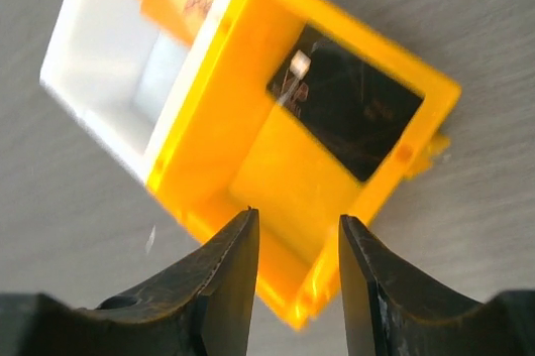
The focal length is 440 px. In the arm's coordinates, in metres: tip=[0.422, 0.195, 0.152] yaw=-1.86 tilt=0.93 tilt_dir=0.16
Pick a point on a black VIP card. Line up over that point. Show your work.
Black VIP card: at (352, 106)
Where the gripper would land: (409, 187)
Gap right in the image ≈ -0.022 m
Gap up in the image ≈ 0.048 m
Image right, in the arm's axes = (cos(yaw), sin(yaw)) = (cos(-1.86), sin(-1.86)) = (-0.285, -0.958)
Image up, in the arm's axes = (-sin(yaw), cos(yaw)) = (0.958, -0.285)
Move = gap right · image right + gap up · image up = -0.022 · (-0.285, -0.958) + 0.048 · (0.958, -0.285) = (0.052, 0.007) m
New position = tip + move = (0.422, 0.195) + (0.052, 0.007) = (0.474, 0.202) m
Distance to move = √(0.052² + 0.007²) = 0.052 m
Lined up before the move (within 0.02 m)? 0.052 ≥ 0.02, so no
